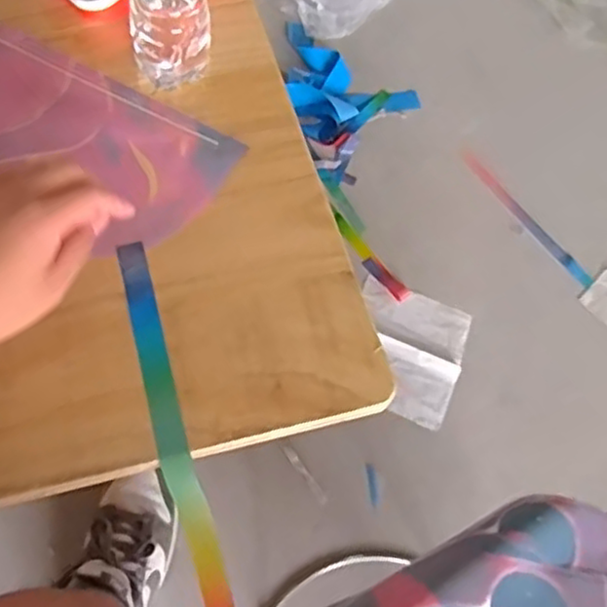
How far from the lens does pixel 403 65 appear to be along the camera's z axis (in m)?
1.173

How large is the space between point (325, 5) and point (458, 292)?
1.835ft

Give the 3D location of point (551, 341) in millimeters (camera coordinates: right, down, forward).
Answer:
(343, 46, 1050)

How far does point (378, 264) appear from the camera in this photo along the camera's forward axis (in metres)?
1.042

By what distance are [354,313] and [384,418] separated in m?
0.524

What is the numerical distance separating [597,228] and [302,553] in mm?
642

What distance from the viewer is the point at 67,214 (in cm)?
40.7

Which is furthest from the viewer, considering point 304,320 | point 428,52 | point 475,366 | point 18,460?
point 428,52

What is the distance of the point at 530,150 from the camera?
1.120 m

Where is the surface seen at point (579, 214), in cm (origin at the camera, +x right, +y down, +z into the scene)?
(41.2, -14.2, 110.7)

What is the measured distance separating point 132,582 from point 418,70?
88.4cm

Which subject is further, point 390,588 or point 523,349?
point 523,349

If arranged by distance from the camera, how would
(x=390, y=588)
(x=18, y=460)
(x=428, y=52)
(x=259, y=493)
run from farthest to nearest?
(x=428, y=52), (x=259, y=493), (x=390, y=588), (x=18, y=460)

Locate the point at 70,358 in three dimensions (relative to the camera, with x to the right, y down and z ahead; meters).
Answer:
(-0.159, 0.036, 0.464)

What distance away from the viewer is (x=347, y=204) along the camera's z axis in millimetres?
1086

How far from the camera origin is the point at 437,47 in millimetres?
1184

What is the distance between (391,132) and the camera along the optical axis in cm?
112.6

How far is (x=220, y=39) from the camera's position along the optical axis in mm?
558

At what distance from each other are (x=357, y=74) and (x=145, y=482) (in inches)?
28.91

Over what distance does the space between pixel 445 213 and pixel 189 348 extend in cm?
71.2

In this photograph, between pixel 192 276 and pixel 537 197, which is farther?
pixel 537 197

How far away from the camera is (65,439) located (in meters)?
0.444

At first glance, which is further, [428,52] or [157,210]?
[428,52]
